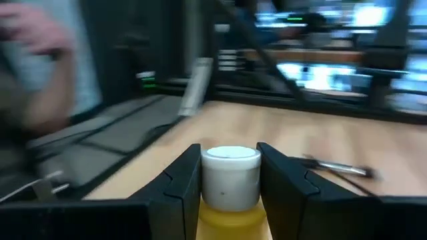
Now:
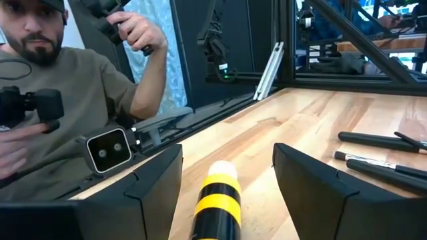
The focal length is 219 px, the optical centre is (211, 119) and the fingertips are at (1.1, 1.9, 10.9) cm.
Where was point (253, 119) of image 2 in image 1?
[188, 141]
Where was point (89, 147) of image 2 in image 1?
out of view
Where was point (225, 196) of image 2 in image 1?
out of view
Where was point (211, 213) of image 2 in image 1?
out of view
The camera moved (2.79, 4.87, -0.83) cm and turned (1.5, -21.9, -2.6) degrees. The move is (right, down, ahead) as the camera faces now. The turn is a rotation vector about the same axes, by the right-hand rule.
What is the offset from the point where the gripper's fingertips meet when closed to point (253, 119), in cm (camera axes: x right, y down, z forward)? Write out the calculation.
Match in image 1: (188, 141)
Lens distortion: small
With the camera's turn undone = (188, 141) rotated by (-1.5, 21.9, 2.6) degrees = (272, 149)
Disparity in y = 149 − 119 = 30 px
Pixels from centre = 149 − 119 = 30 px
Depth = (focal length × move down − pixels from centre × move ahead) / disparity = (219 × 4.87 − 30 × (-0.83)) / 30 = (1066.53 − (-24.9)) / 30 = 1091.43 / 30 = 36.4 cm
Right of the camera = (x − centre x) × depth / focal length = (253 − 211) × 36.4 / 219 = 7.0 cm
Down from the camera = (y − centre y) × depth / focal length = (119 − 119) × 36.4 / 219 = 0.0 cm
Offset = (right, down, depth) − fingertips = (7.0, 0.0, 36.4) − (1.1, 1.9, 10.9) = (5.9, -1.9, 25.5) cm
Would closing now pinch that exact spot? no
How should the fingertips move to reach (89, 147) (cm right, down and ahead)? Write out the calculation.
Match in image 1: out of view, so can't triangulate
Depth by eye ≈ 23.3 cm
Right of the camera ≈ -13.2 cm
Down from the camera ≈ 3.0 cm
Offset = (right, down, depth) − fingertips = (-13.2, 3.0, 23.3) − (1.1, 1.9, 10.9) = (-14.3, 1.1, 12.4) cm
Would closing now pinch that exact spot? no
